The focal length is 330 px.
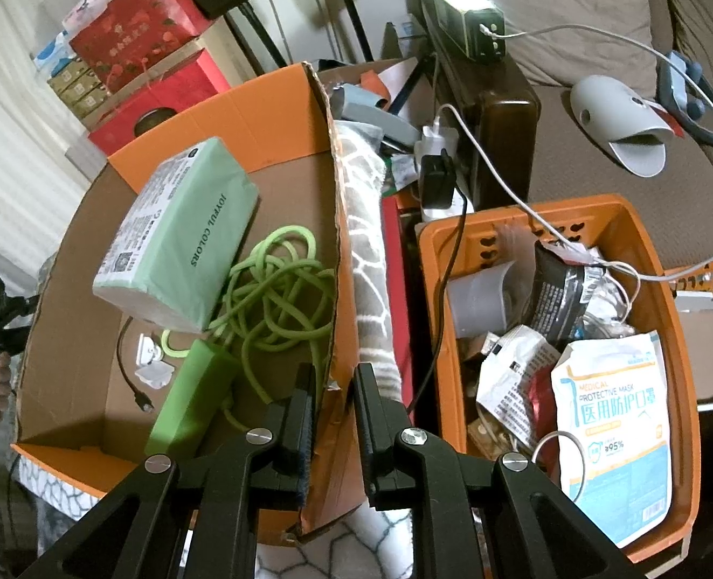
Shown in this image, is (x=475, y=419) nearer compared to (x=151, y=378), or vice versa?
(x=151, y=378)

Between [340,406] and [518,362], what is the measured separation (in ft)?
0.62

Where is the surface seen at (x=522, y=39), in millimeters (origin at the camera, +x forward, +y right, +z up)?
(475, 355, 509)

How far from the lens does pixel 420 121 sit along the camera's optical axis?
1.819 ft

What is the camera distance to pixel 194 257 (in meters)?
0.20

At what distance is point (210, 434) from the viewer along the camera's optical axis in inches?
7.61

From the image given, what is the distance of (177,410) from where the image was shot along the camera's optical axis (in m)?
0.17

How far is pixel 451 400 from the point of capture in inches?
9.35

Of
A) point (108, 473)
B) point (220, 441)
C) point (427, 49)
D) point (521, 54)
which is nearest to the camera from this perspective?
point (108, 473)

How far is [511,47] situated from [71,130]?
103.3cm

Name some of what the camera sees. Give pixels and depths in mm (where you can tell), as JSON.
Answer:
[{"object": "brown sofa", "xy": [582, 172], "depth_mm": 421}, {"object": "box wall", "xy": [334, 231]}]

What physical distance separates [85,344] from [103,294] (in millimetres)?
79

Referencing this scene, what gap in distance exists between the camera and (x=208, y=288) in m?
0.21

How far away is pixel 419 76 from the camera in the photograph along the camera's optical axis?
0.57 metres

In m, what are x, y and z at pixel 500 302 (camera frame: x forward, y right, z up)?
(0.263, 0.122, -0.011)

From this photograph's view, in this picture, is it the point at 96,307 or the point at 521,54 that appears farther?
the point at 521,54

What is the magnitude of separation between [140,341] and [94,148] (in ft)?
2.40

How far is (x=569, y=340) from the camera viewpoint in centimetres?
23.6
